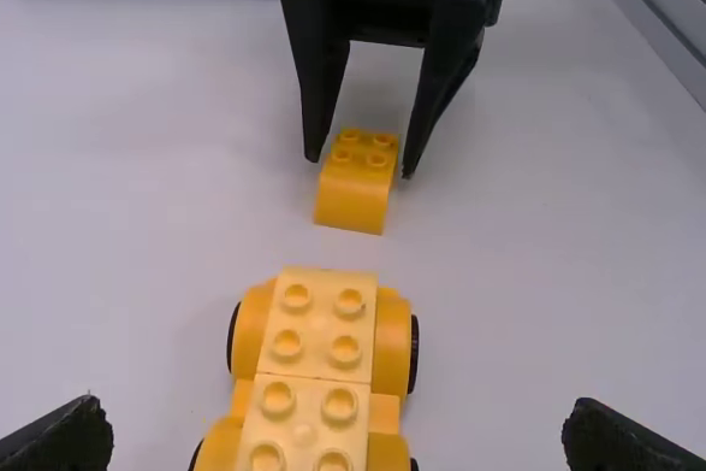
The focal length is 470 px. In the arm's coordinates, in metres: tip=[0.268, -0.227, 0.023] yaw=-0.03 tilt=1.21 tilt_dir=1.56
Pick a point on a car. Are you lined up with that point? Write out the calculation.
Car: at (316, 382)
Where the gripper would land if it went straight down: (339, 463)
Gap right in the image: about -0.006 m
Gap up in the image: about 0.022 m
Image right, in the arm's axes = (cos(yaw), sin(yaw)) = (cos(-0.03), sin(-0.03)) = (1.000, -0.030)
Image up, in the arm's axes = (-sin(yaw), cos(yaw)) = (0.030, 1.000)
Move = gap right * image right + gap up * image up = -0.006 * (1.000, -0.030) + 0.022 * (0.030, 1.000) = (-0.005, 0.022) m
Goal = tip + move = (0.268, -0.227) + (-0.005, 0.022) = (0.263, -0.205) m
Distance to move = sqrt((-0.005)^2 + 0.022^2) = 0.023 m
Lined up (within 0.02 m)? 0.023 >= 0.02, so no
